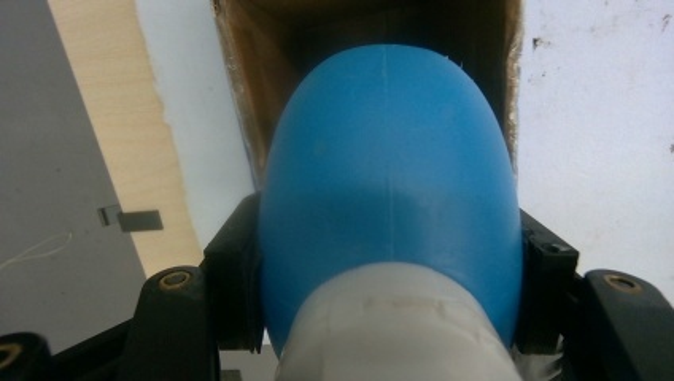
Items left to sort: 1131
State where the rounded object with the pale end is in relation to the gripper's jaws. Between the two jaws.
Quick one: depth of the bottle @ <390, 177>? Roughly 6.9 centimeters.
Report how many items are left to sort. 1131 items
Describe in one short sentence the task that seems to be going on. A gripper seems to be putting an object into an open box or taking it out.
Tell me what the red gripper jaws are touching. The jaws are black, not red; they're touching a blue object.
